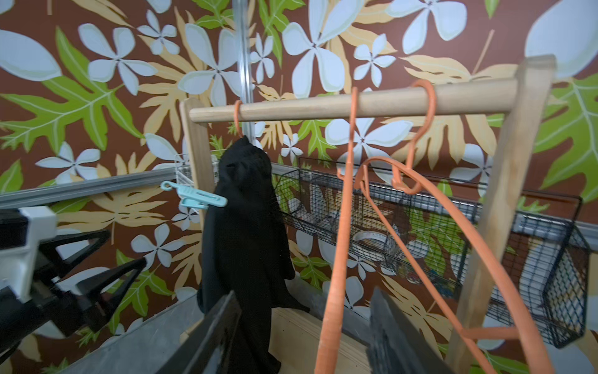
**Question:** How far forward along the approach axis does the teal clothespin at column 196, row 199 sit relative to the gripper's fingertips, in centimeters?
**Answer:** 17.3cm

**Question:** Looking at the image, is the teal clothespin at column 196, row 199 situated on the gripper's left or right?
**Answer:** Left

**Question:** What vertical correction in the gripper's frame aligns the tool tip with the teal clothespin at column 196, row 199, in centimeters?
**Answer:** Down by 4.8cm

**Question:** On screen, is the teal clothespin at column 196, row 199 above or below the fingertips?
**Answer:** Above

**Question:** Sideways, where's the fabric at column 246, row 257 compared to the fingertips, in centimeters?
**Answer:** Left by 9.0cm

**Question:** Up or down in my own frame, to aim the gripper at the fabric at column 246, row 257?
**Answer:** Down

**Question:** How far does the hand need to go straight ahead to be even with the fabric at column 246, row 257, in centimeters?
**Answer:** 19.2cm

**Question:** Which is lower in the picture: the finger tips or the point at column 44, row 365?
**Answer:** The point at column 44, row 365

